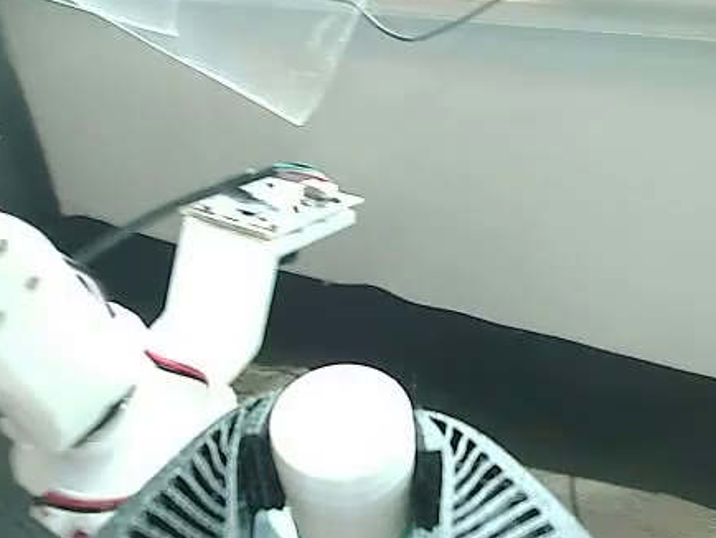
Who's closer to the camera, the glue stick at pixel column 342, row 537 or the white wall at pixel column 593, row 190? Going with the glue stick.
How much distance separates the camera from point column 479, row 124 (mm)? Estimated at 525 mm.
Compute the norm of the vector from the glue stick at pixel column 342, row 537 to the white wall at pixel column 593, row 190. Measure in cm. Around 43.3 cm, point to point.
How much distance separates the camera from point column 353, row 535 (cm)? About 11.5 cm from the camera.
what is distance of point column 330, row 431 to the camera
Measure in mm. Roughly 114 mm from the viewpoint.
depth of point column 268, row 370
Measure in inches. Point column 268, row 370 sits about 23.6 in away.
